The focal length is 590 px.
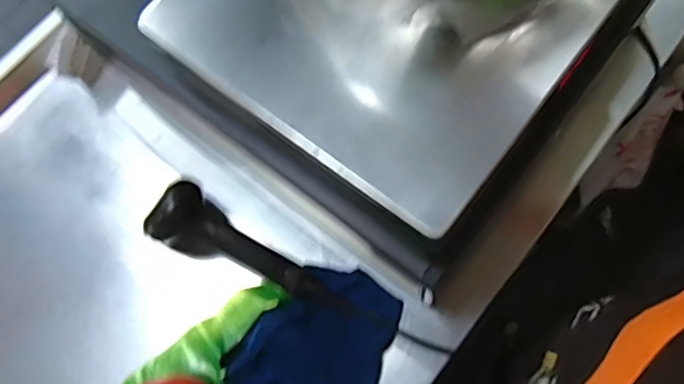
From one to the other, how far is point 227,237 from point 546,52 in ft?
1.087

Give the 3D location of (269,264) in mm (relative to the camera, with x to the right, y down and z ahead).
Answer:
(-67, 69, 560)

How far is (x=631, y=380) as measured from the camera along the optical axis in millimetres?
278

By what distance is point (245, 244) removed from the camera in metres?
0.557

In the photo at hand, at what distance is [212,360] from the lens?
0.534 metres

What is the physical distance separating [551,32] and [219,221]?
1.104 feet

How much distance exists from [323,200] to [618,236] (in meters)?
1.129

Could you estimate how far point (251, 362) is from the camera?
1.746ft

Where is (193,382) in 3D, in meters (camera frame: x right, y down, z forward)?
(-0.123, 0.160, 0.507)

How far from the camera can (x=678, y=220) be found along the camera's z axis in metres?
1.358

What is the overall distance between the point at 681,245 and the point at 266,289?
3.892ft

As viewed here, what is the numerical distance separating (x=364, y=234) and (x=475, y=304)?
0.478ft

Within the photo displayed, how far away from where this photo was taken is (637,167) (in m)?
1.119

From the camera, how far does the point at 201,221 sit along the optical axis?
53.4cm

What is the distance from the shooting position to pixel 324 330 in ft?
1.819

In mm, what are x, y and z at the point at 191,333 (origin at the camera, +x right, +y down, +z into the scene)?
(-133, 128, 543)

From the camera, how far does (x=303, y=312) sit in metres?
0.557
